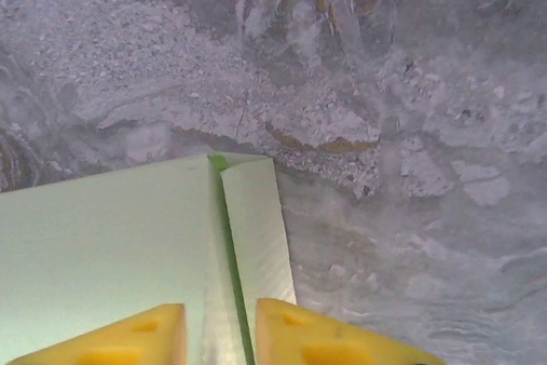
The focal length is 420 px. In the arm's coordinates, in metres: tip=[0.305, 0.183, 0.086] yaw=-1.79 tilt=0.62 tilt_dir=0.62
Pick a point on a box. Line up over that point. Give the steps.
Box: at (77, 260)
Going straight down, the gripper lands at: (309, 250)
Error right in the image ≈ -0.063 m
Error up in the image ≈ 0.002 m
Image right, in the arm's axes = (cos(yaw), sin(yaw)) = (cos(-1.79), sin(-1.79)) = (-0.217, -0.976)
Image up, in the arm's axes = (-sin(yaw), cos(yaw)) = (0.976, -0.217)
Move = error right × image right + error up × image up = -0.063 × (-0.217, -0.976) + 0.002 × (0.976, -0.217) = (0.016, 0.061) m
New position = tip + move = (0.305, 0.183) + (0.016, 0.061) = (0.321, 0.244) m
Distance to move = √(0.016² + 0.061²) = 0.063 m
Lined up before moving (within 0.02 m)? 0.063 ≥ 0.02, so no
